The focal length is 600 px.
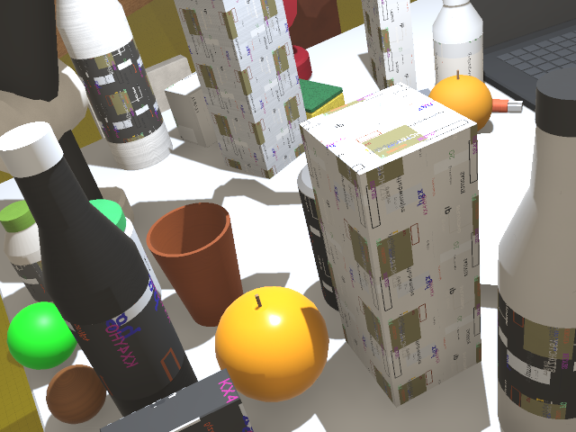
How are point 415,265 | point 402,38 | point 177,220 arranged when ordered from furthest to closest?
1. point 402,38
2. point 177,220
3. point 415,265

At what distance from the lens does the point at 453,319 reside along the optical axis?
1.264 ft

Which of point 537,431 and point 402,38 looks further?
point 402,38

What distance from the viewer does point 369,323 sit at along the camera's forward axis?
385 mm

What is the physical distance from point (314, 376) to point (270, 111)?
1.074ft

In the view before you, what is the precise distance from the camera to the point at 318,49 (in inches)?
37.65

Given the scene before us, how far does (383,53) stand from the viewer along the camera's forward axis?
0.716 m

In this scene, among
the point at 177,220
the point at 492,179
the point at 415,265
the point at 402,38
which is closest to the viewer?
the point at 415,265

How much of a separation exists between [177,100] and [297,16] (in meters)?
1.431

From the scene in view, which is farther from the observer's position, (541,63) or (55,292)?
(541,63)

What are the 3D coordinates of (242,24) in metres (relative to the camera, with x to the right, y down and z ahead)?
(-0.044, -0.186, 0.582)

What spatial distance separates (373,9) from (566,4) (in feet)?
0.928

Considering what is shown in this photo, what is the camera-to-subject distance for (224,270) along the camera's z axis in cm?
47.3

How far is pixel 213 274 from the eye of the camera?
467mm

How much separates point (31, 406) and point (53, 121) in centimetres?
131.1

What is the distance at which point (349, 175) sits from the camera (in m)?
0.309

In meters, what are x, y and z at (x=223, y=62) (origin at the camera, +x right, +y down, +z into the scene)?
(-0.065, -0.156, 0.608)

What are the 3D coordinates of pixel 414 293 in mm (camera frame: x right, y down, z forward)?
(76, 47, 357)

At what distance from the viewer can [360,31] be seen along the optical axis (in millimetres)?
982

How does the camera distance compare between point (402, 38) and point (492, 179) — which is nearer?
point (492, 179)

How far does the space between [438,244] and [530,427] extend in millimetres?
121

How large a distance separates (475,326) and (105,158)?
22.16 inches

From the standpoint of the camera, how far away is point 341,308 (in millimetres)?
434
